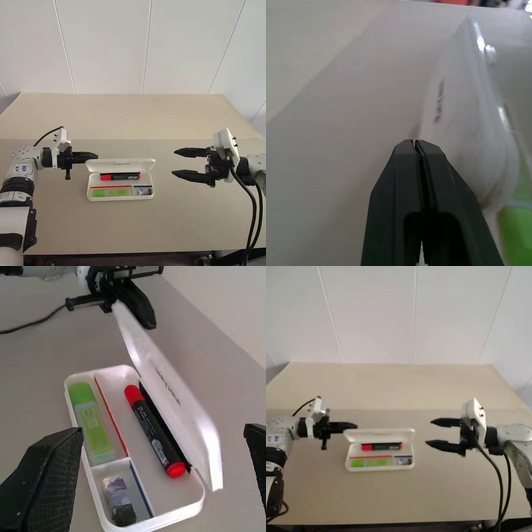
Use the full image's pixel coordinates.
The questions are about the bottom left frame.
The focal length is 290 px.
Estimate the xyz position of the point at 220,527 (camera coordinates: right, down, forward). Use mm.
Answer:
(66, 97, 212)

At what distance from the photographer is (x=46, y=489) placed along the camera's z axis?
0.067 m

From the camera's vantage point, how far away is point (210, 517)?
0.218m

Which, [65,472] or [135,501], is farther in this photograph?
[135,501]

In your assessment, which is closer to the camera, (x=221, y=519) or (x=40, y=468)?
(x=40, y=468)

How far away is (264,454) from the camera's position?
0.088 meters

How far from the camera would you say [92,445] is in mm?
276

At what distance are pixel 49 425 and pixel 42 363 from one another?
0.108m

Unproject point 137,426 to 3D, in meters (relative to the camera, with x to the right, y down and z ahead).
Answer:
(0.005, 0.028, 0.296)

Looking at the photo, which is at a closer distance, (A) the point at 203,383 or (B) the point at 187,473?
(B) the point at 187,473

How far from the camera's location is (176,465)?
24.5 centimetres

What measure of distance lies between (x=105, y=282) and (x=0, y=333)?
18.7 cm

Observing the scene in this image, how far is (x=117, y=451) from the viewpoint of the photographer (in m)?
0.271

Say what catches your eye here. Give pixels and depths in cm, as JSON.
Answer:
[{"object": "red marker", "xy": [153, 431], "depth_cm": 27.4}, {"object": "yellow-green marker", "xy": [91, 420], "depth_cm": 29.6}]

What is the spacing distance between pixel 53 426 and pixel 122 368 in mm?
104

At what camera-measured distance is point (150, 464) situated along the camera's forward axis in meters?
0.258

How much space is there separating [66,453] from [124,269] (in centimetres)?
28.1

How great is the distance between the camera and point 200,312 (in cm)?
48.8
